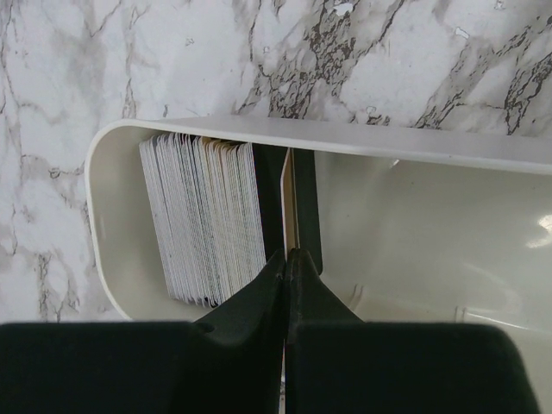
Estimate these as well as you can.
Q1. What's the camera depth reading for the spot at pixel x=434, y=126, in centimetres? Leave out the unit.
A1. 17.5

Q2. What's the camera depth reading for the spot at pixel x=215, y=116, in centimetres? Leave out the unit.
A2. 21.9

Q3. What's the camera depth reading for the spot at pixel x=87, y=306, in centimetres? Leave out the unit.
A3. 34.1

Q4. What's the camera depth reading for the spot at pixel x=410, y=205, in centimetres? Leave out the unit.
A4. 18.8

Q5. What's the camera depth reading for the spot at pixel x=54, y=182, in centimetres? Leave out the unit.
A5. 31.5

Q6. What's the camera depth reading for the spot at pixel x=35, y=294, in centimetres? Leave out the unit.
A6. 37.3

